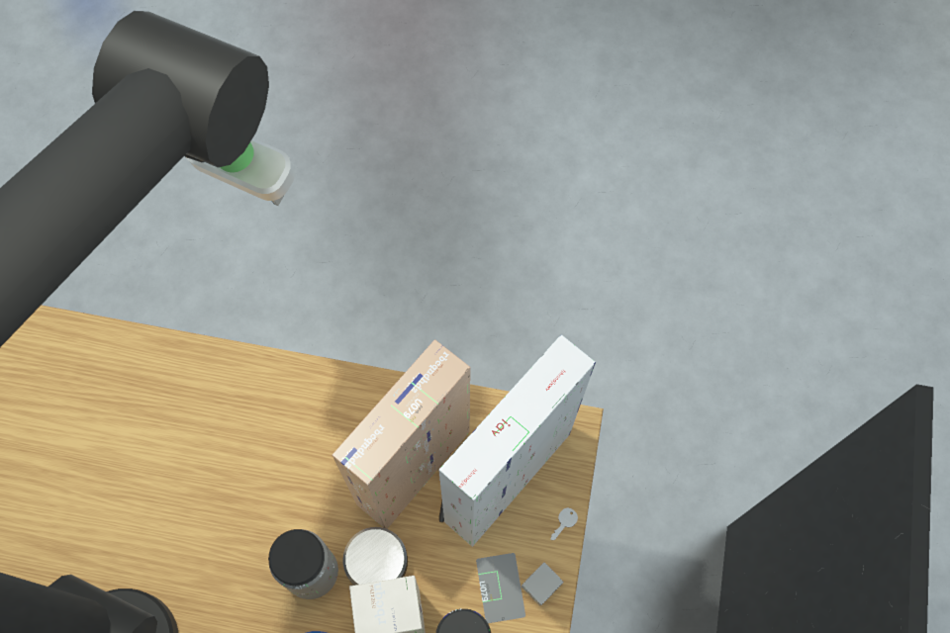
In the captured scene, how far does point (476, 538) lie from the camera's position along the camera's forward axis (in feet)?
4.51

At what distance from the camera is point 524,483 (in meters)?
1.41

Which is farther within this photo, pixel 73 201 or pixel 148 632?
pixel 148 632

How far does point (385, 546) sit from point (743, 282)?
1211mm

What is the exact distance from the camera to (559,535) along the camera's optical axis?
1409 millimetres

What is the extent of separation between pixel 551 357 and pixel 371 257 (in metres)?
1.17

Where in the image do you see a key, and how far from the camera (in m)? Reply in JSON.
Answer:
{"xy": [565, 521], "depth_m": 1.413}

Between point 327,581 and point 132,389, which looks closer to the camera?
point 327,581

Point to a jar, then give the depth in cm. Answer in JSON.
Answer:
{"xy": [303, 564], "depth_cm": 125.6}

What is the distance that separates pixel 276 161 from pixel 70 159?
0.29 meters

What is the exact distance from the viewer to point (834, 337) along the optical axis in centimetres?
222.2

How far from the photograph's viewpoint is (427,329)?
7.288ft

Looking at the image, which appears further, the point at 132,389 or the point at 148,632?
the point at 132,389

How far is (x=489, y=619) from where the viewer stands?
1.37m

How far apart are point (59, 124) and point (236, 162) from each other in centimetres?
156.1

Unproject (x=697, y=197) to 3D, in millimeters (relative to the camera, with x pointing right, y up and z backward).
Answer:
(508, 273, -2346)

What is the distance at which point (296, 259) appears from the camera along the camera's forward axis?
2.28m

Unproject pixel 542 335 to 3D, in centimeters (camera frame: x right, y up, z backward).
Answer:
(14.7, -4.2, -221.9)

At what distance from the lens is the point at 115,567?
1.39 metres
